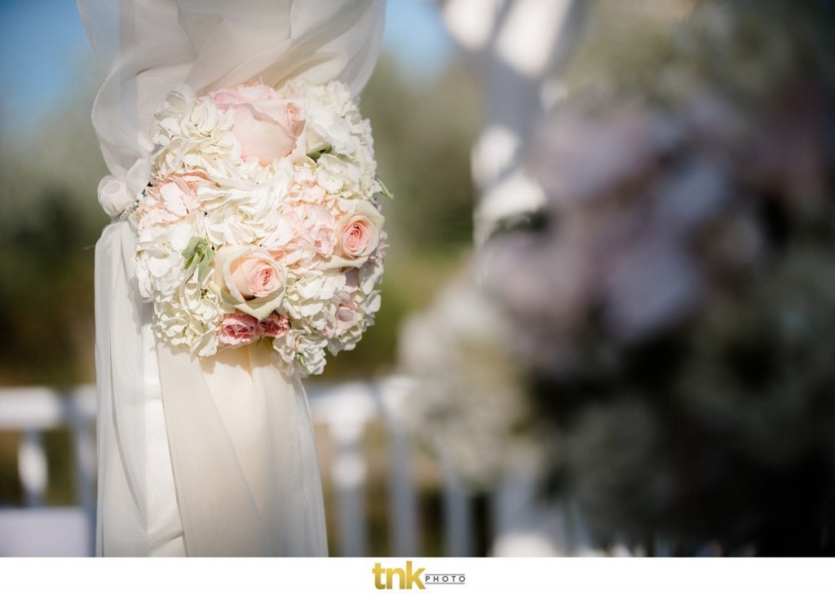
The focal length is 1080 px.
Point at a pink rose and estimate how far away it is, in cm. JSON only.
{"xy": [262, 120], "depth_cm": 109.2}
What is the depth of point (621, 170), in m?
0.547
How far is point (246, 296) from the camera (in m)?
1.069
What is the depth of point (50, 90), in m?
1.441
